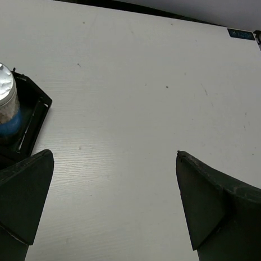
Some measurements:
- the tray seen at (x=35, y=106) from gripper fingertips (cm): 25
